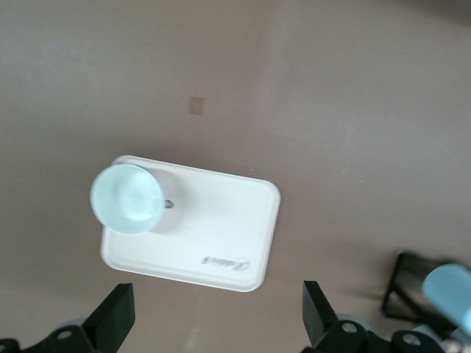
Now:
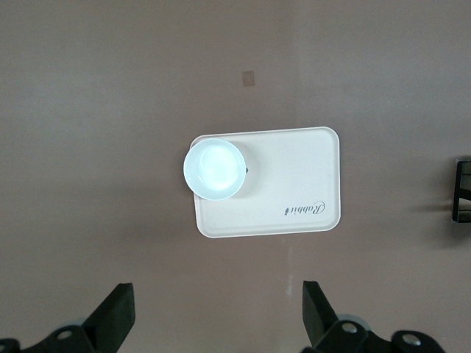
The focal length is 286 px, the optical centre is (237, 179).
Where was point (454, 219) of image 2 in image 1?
[382, 311]
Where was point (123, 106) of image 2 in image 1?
[47, 98]
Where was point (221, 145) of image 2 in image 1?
[145, 173]
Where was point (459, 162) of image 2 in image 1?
[401, 255]
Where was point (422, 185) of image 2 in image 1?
[358, 268]
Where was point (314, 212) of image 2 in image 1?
[235, 268]
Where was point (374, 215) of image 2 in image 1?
[299, 288]
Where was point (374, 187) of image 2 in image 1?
[306, 257]
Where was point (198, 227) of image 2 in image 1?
[101, 254]
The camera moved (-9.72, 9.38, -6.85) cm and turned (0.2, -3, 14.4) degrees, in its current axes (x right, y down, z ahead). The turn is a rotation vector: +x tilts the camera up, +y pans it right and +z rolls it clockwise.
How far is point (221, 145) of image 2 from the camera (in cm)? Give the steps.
Match in image 1: (145, 173)
Lens distortion: small
With the camera's turn undone = (145, 173) rotated by (-0.2, 3, -14.4) degrees = (163, 195)
Parallax in x = 163 - 221 = -58 px
Pixels from centre = 163 - 237 = -74 px
Depth = (focal length · move right - pixels from centre · move ahead) / parallax = (286 · (-9.72) - (-74) · (-6.85)) / (-58) = (-2779.92 - 506.9) / (-58) = -3286.82 / (-58) = 56.7 cm
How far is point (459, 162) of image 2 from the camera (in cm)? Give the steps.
Match in image 1: (401, 255)
Lens distortion: small
With the camera's turn undone = (401, 255) rotated by (-0.2, 3, -14.4) degrees = (436, 212)
Parallax in y = 212 - 162 = 50 px
Pixels from centre = 212 - 179 = 33 px
Depth = (focal length · move down - pixels from centre · move ahead) / parallax = (286 · 9.38 - 33 · (-6.85)) / 50 = (2682.68 - (-226.05)) / 50 = 2908.73 / 50 = 58.2 cm
